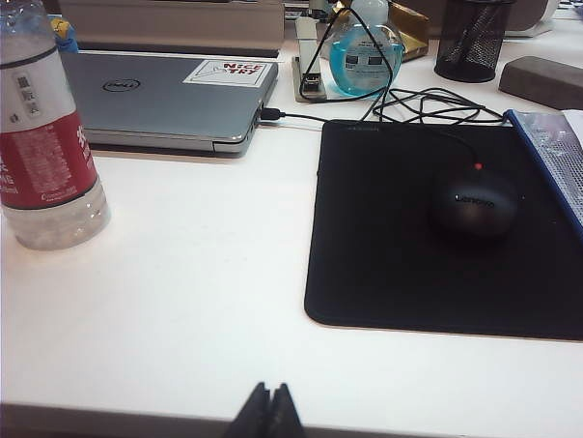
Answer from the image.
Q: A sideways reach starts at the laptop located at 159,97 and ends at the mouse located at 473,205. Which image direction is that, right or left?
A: right
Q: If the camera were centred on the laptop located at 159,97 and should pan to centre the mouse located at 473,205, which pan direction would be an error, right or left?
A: left
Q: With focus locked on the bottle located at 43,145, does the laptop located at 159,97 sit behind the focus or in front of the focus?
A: behind the focus
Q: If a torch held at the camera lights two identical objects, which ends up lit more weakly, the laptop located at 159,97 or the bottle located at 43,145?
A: the laptop
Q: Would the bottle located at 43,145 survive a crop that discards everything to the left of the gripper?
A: no
